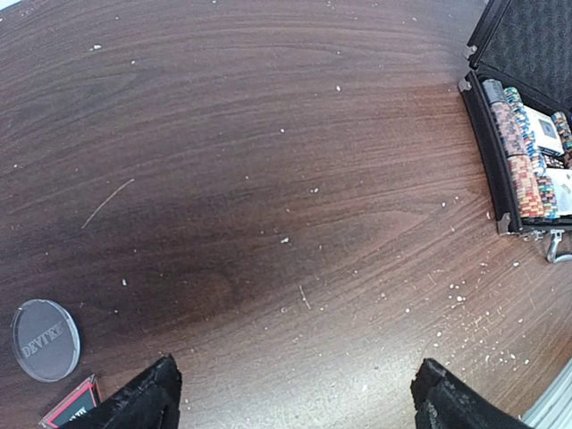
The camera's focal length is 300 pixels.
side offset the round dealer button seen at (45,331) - left by 18.3 centimeters
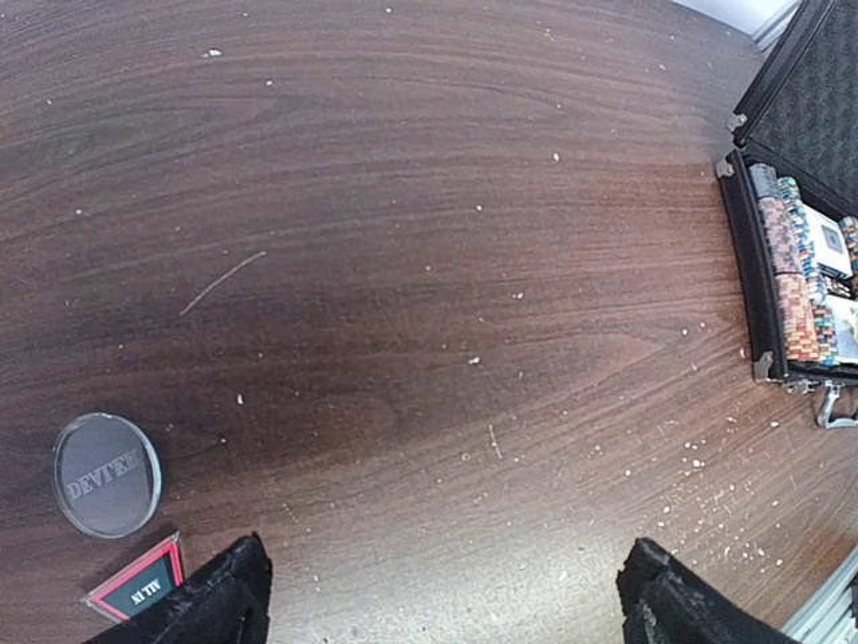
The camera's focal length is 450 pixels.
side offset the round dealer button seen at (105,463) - left by 16.5 centimeters
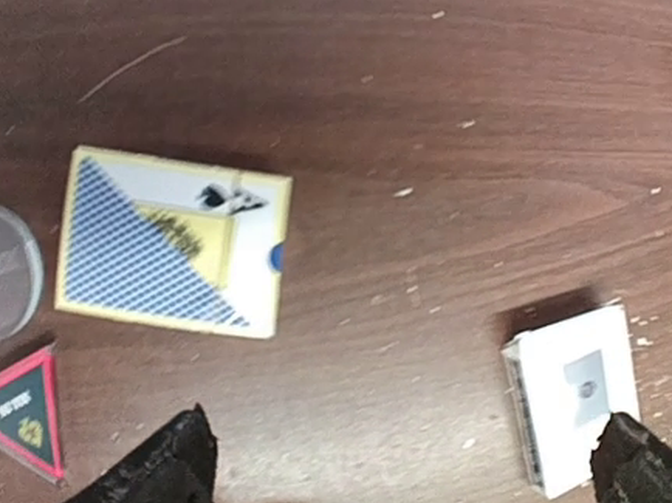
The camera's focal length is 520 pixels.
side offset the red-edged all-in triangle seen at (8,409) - left by 17.6 centimeters
